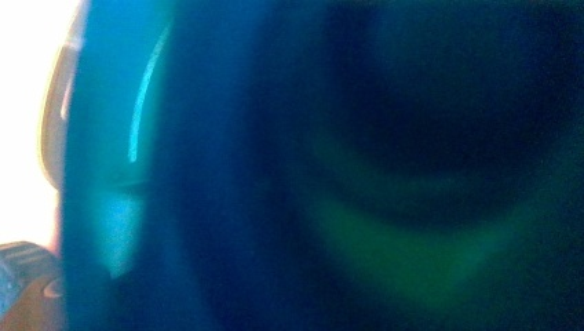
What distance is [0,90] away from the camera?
0.22 m
